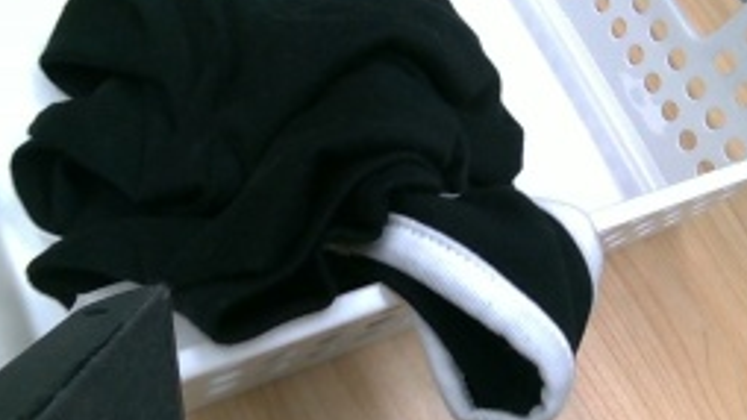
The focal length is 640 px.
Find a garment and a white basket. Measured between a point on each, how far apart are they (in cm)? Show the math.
Garment: at (286, 107), depth ≈ 15.9 cm
White basket: at (654, 104), depth ≈ 27.5 cm
Gap in the image plane ≈ 14.0 cm
Depth gap = 27.5 − 15.9 = 11.6 cm
Distance = √(gap in the image plane² + depth gap²) = √(14.0² + 11.6²) = 18.2 cm
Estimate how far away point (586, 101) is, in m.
0.29
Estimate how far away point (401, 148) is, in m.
0.14
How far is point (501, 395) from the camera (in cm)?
12.8
